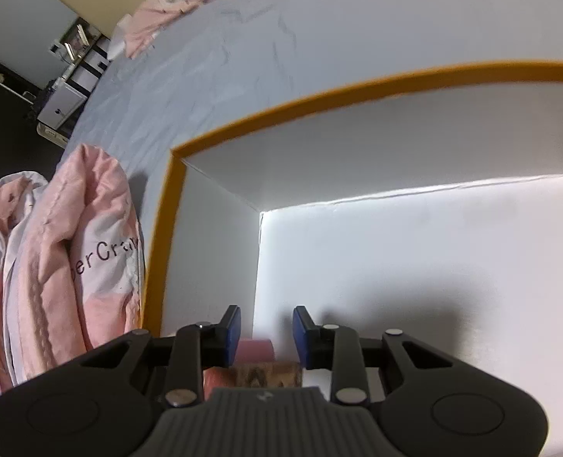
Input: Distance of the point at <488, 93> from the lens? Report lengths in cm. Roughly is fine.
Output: About 11 cm.
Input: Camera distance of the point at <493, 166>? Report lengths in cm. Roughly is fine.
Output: About 16 cm.
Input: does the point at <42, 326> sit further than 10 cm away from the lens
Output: Yes.
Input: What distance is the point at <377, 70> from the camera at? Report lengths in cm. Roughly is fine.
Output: About 28 cm.
